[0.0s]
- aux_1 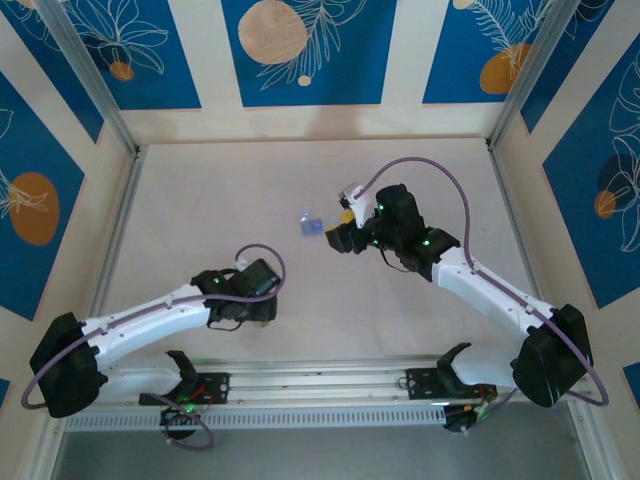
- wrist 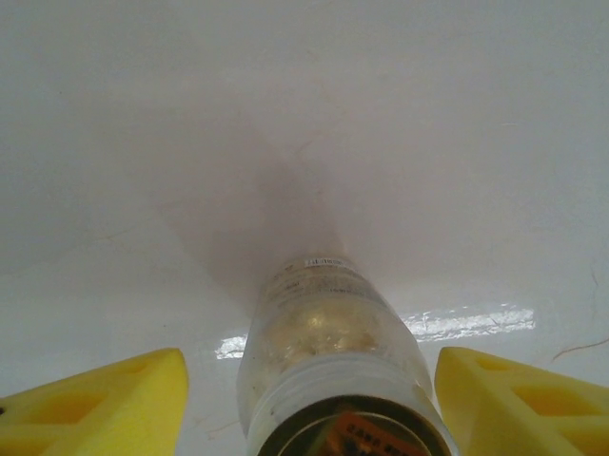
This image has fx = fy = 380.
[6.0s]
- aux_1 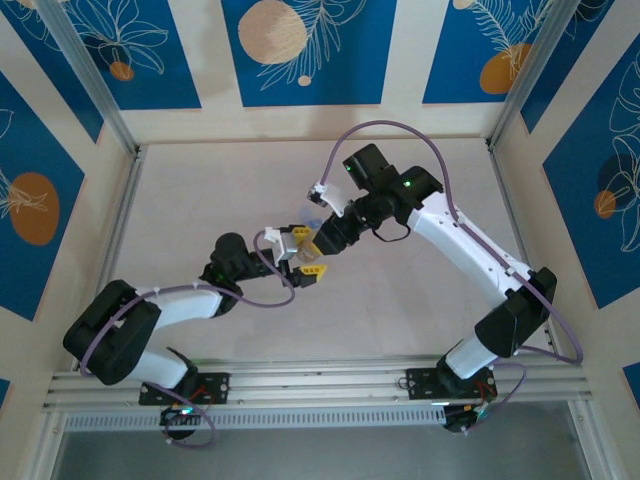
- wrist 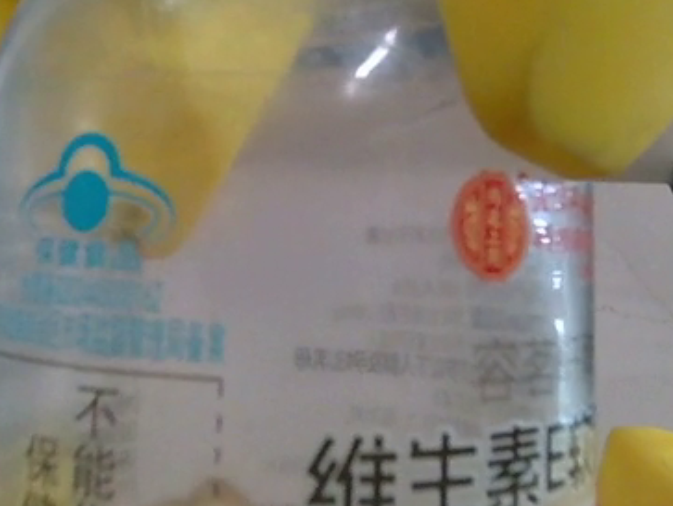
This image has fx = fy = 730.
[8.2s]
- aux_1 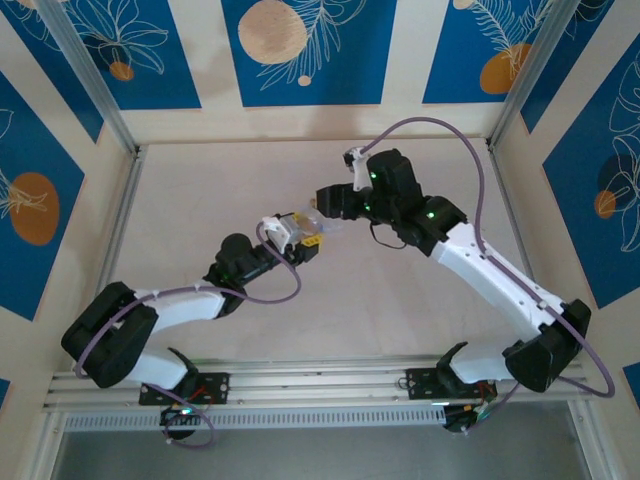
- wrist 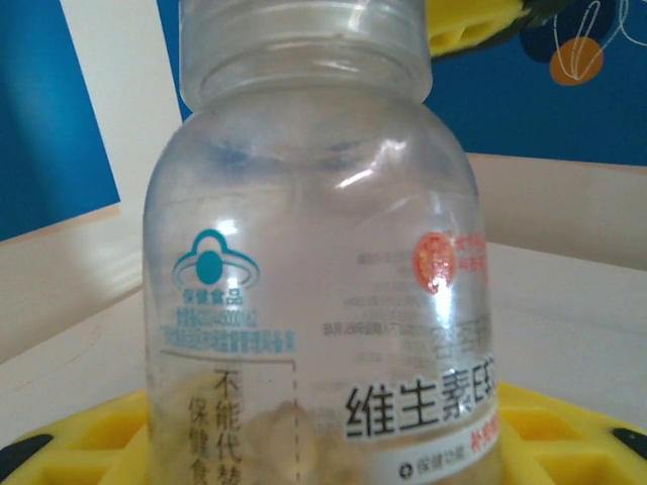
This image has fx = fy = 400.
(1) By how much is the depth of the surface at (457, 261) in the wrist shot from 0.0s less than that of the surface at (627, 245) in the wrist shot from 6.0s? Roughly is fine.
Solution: 38 centimetres
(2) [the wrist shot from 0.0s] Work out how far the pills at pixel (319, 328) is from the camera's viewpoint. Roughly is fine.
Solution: 9 centimetres
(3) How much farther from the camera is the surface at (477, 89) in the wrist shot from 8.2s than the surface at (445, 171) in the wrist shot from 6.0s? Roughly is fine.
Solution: 56 centimetres
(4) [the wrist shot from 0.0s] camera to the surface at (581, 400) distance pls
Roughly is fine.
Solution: 6 centimetres
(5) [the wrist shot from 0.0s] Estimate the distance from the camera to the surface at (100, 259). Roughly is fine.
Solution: 15 centimetres
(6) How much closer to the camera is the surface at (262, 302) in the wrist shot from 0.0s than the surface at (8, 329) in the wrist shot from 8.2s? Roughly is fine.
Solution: 33 centimetres
